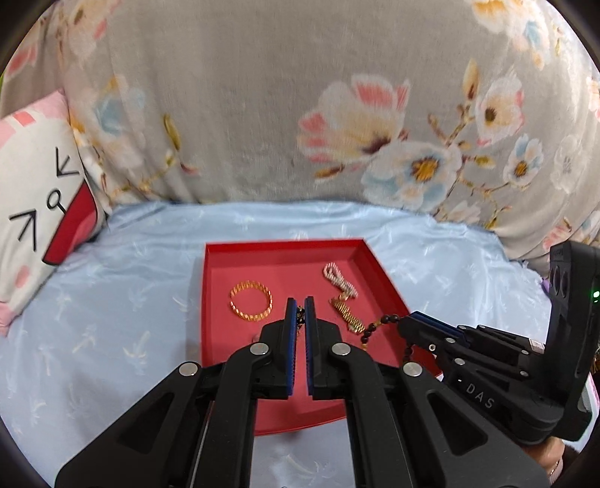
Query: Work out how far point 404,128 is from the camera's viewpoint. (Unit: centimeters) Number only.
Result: 34.0
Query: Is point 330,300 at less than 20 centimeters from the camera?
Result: No
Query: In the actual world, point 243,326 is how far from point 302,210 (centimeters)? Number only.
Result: 24.9
